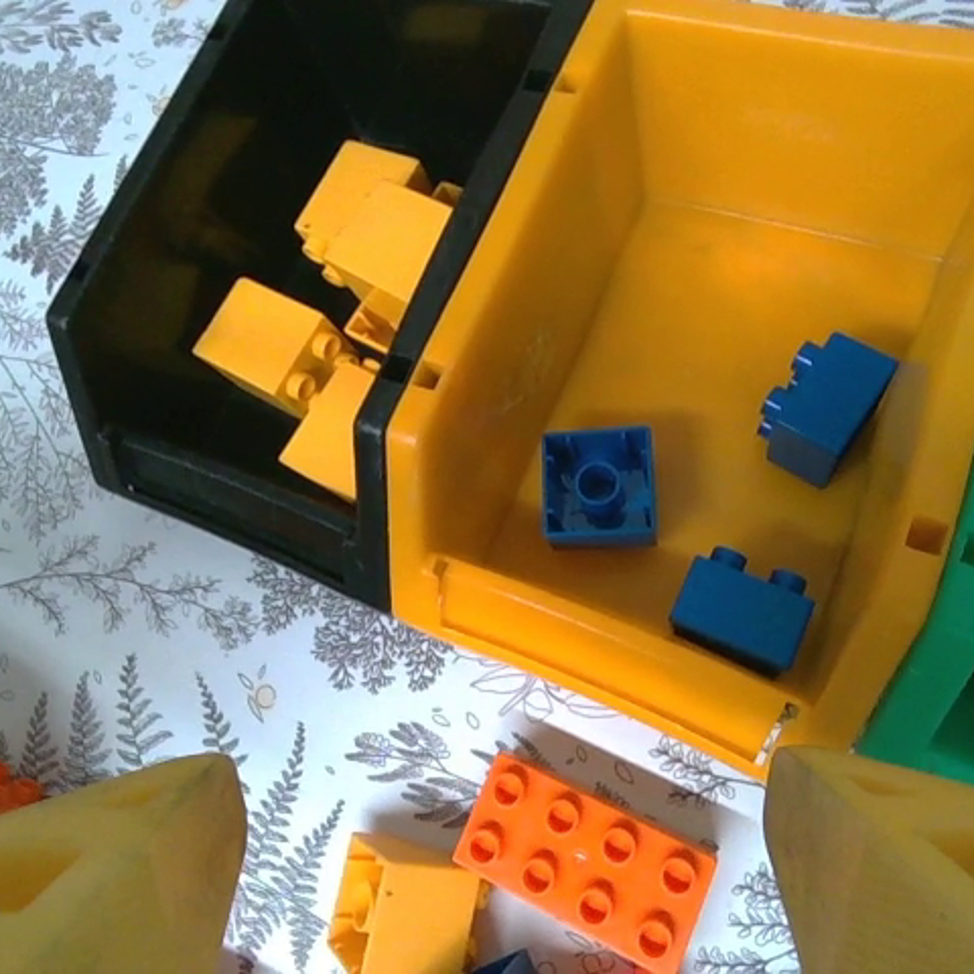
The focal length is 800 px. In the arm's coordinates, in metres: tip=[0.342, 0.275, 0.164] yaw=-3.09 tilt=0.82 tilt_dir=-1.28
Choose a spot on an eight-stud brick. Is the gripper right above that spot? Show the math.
Eight-stud brick: at (595, 871)
Going straight down, the gripper lands at: (632, 781)
Gap right in the image ≈ -0.009 m
Gap up in the image ≈ -0.022 m
Image right, in the arm's axes = (cos(yaw), sin(yaw)) = (cos(-3.09), sin(-3.09)) = (-0.999, -0.052)
Image up, in the arm's axes = (-sin(yaw), cos(yaw)) = (0.052, -0.999)
Move = gap right × image right + gap up × image up = -0.009 × (-0.999, -0.052) + (-0.022) × (0.052, -0.999) = (0.008, 0.022) m
New position = tip + move = (0.342, 0.275) + (0.008, 0.022) = (0.350, 0.297) m
Distance to move = √(0.008² + 0.022²) = 0.023 m
Lined up (within 0.02 m)? 0.023 ≥ 0.02, so no
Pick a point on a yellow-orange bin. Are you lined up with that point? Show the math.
Yellow-orange bin: at (510, 366)
Going straight down, the gripper lands at: (632, 781)
Gap right in the image ≈ -0.020 m
Gap up in the image ≈ 0.107 m
Image right, in the arm's axes = (cos(yaw), sin(yaw)) = (cos(-3.09), sin(-3.09)) = (-0.999, -0.052)
Image up, in the arm's axes = (-sin(yaw), cos(yaw)) = (0.052, -0.999)
Move = gap right × image right + gap up × image up = -0.020 × (-0.999, -0.052) + 0.107 × (0.052, -0.999) = (0.026, -0.106) m
New position = tip + move = (0.342, 0.275) + (0.026, -0.106) = (0.368, 0.169) m
Distance to move = √(0.026² + (-0.106)²) = 0.109 m
Lined up (within 0.02 m)? 0.109 ≥ 0.02, so no
